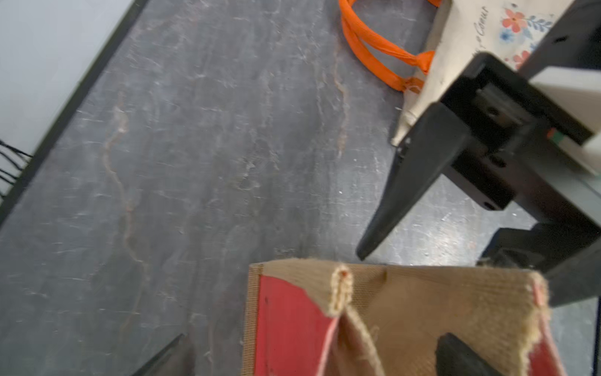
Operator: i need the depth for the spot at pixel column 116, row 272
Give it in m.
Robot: 0.293 m
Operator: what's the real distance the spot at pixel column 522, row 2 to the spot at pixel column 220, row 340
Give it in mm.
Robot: 644 mm
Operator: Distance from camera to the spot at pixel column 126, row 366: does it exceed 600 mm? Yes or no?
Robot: no
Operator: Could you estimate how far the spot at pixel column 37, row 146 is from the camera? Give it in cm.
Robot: 34.8 cm
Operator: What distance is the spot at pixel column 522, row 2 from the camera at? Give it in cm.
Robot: 39.8 cm
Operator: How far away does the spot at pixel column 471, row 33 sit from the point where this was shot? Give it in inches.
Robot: 14.2 in
